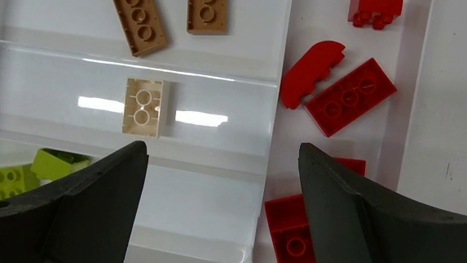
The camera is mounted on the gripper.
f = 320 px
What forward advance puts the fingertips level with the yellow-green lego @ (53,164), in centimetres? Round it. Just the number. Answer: 5
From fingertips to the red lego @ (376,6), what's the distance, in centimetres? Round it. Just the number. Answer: 17
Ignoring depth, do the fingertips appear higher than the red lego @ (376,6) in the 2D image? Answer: no
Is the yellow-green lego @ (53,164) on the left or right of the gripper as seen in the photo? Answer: left
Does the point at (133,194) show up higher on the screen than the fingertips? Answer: no
